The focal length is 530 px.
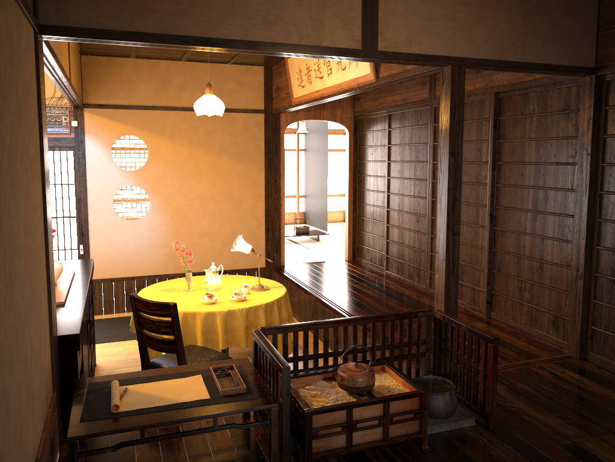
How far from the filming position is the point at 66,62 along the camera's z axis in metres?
4.08

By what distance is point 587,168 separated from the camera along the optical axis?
3.71 meters

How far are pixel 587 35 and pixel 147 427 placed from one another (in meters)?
3.56

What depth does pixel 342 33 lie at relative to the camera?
2980 millimetres

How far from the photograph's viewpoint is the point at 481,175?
4.83 meters

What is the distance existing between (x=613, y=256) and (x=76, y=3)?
11.8ft

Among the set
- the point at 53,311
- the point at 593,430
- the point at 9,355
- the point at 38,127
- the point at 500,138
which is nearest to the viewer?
the point at 9,355

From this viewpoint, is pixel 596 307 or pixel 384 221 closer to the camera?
pixel 596 307

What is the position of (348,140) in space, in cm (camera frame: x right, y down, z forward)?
(56, -103, 730)

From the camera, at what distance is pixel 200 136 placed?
659cm

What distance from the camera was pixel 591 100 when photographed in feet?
12.0

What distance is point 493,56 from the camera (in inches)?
131

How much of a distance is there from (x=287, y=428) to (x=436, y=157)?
3712 millimetres

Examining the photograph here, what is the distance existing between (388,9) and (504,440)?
2.42 metres

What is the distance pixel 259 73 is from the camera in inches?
266

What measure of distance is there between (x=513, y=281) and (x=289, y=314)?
197 cm

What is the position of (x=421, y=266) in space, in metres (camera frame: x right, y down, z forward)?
(1.25, 0.56, 5.82)

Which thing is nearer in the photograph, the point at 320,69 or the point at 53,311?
the point at 53,311

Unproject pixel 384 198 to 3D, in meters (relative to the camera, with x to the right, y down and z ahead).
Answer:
(0.97, -0.21, 6.66)

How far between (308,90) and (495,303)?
109 inches

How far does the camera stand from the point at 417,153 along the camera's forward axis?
19.1 feet

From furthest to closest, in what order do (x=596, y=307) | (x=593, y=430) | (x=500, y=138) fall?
(x=500, y=138) > (x=596, y=307) > (x=593, y=430)

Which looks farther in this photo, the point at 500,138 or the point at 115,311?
the point at 115,311
